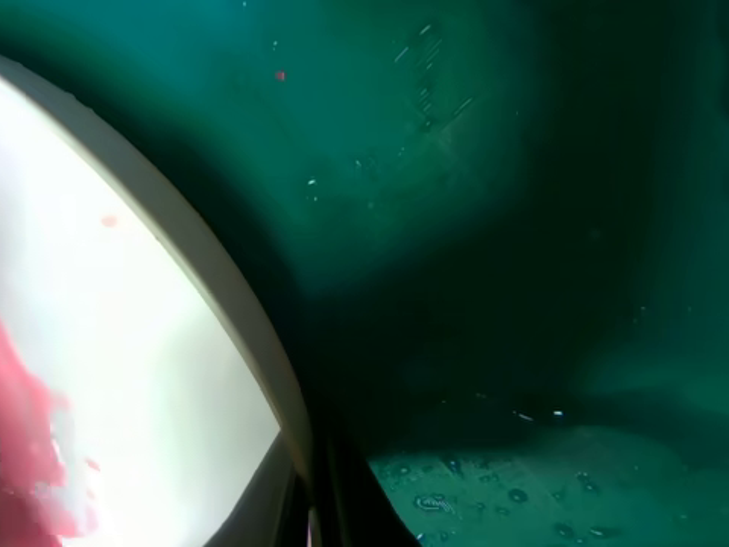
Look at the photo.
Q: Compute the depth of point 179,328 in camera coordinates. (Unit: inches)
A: 3.9 inches
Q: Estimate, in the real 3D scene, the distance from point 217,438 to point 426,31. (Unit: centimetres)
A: 9.1 centimetres
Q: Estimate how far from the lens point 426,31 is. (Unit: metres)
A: 0.065 metres
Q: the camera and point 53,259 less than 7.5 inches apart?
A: yes
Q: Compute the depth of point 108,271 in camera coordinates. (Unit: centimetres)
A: 10.0 centimetres
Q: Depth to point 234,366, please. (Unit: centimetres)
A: 9.9 centimetres
